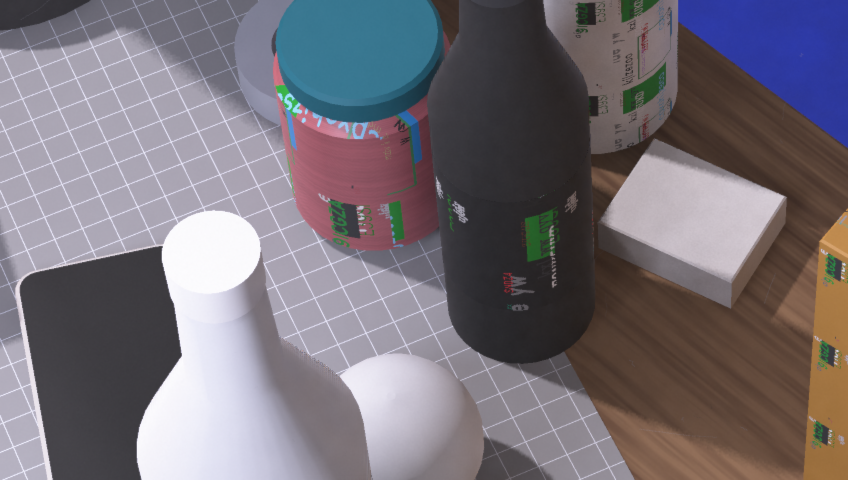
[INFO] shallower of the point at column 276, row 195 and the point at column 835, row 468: point at column 835, row 468
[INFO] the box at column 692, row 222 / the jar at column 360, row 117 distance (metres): 0.15
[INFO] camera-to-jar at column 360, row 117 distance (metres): 1.29
